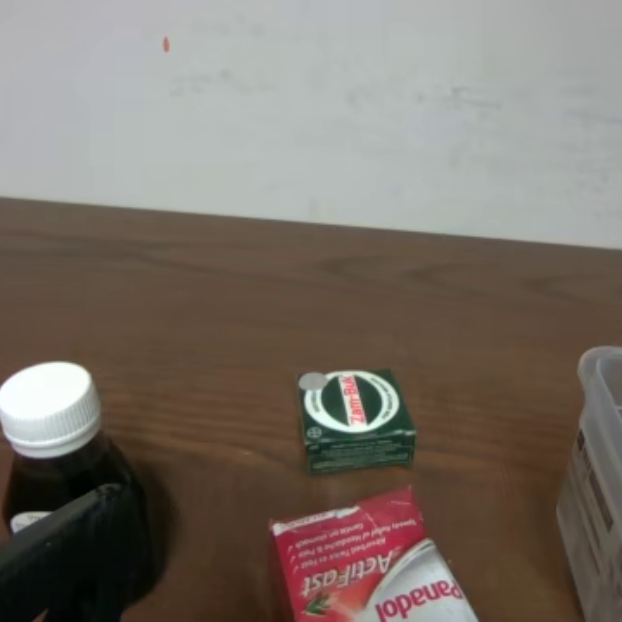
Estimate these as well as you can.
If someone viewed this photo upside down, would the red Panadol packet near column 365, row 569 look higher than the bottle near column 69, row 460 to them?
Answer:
Yes
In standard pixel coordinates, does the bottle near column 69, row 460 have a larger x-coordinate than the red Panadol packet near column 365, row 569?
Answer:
No
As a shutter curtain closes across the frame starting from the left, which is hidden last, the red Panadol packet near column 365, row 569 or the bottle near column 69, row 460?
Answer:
The red Panadol packet
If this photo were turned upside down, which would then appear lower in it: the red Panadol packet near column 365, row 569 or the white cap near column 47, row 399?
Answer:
The white cap
